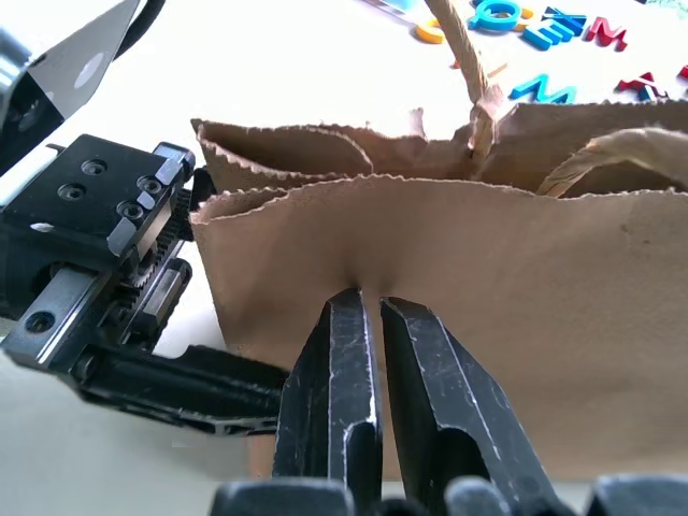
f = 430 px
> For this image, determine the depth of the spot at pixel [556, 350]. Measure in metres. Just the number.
0.114
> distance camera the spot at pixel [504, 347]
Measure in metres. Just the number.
0.114
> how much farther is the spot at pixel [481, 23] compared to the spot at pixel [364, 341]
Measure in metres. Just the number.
0.303
